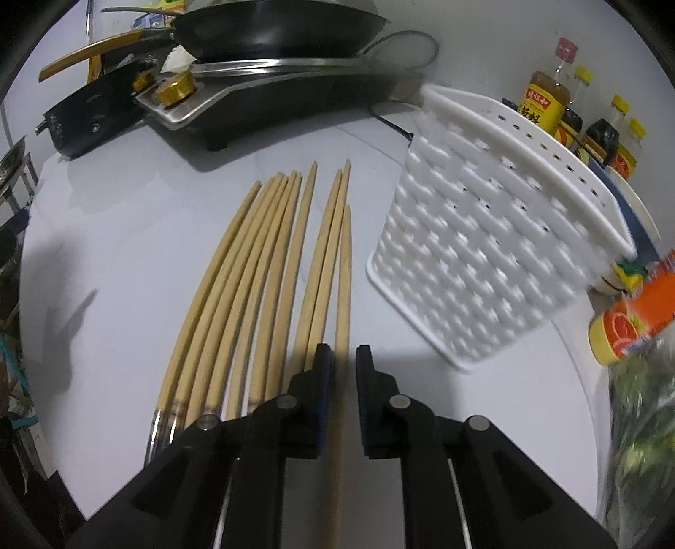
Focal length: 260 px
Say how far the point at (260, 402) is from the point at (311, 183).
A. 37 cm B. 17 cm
B

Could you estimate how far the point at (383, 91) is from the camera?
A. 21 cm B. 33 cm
B

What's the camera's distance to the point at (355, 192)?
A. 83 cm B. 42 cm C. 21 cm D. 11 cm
C

